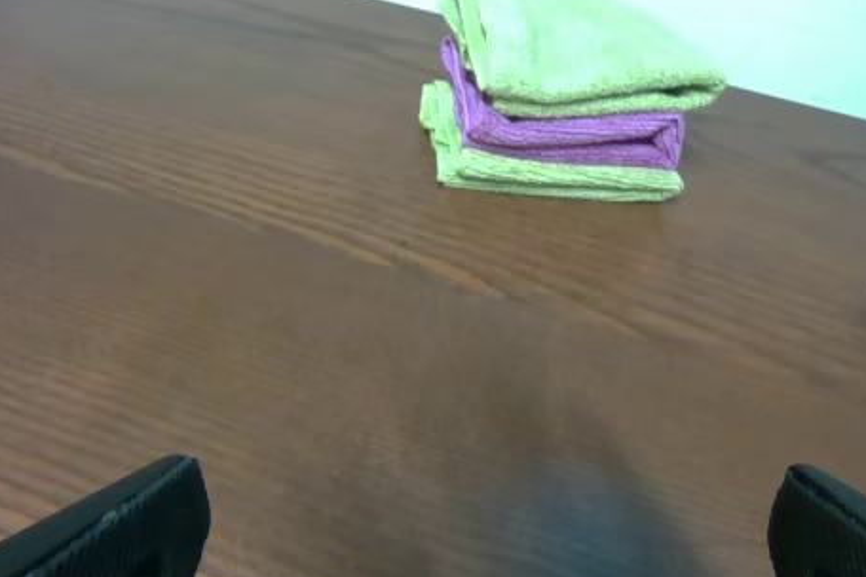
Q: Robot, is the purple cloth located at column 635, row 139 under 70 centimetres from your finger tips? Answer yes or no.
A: yes
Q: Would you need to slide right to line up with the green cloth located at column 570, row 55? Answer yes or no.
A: yes
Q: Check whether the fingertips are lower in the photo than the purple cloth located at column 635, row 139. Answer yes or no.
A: yes
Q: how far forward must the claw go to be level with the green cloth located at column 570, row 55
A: 30.0 centimetres
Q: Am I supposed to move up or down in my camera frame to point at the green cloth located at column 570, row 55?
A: up
